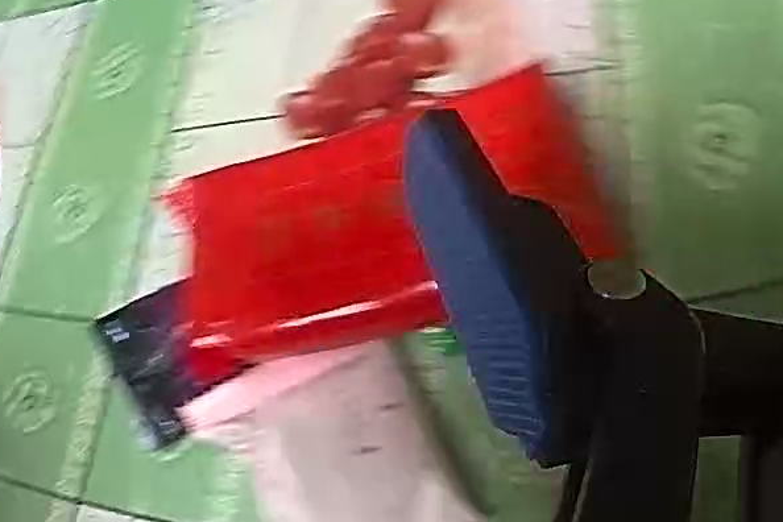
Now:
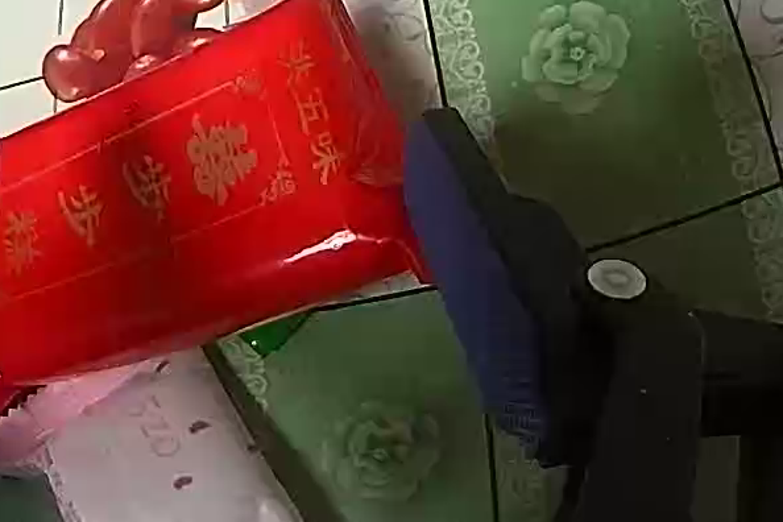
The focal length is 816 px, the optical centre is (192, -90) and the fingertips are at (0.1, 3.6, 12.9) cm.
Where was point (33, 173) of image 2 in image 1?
[264, 193]
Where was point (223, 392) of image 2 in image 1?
[406, 383]
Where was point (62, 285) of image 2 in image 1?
[283, 285]
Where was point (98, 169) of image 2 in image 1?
[322, 194]
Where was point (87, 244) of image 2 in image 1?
[307, 253]
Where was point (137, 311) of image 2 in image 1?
[339, 311]
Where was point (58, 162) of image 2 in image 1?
[288, 186]
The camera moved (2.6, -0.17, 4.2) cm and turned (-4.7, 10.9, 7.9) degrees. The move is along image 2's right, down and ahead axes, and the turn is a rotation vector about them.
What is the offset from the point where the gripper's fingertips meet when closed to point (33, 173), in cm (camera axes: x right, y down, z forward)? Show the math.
Same point in image 1: (264, 193)
Lens distortion: too large to triangulate
Depth ≈ 15.4 cm
Right of the camera ≈ -3.2 cm
Down from the camera ≈ 5.2 cm
From the fingertips = (right, down, depth) - fingertips = (-3.2, 5.2, 15.4) - (0.1, 3.6, 12.9) = (-3.3, 1.6, 2.5) cm
Would closing now pinch that exact spot? no
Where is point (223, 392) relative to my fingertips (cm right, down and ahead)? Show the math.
Same point in image 1: (406, 383)
Lens distortion: too large to triangulate
Depth ≈ 13.2 cm
Right of the camera ≈ 0.6 cm
Down from the camera ≈ 8.9 cm
From the fingertips = (right, down, depth) - fingertips = (0.6, 8.9, 13.2) - (0.1, 3.6, 12.9) = (0.5, 5.3, 0.3) cm
Would closing now pinch that exact spot? no
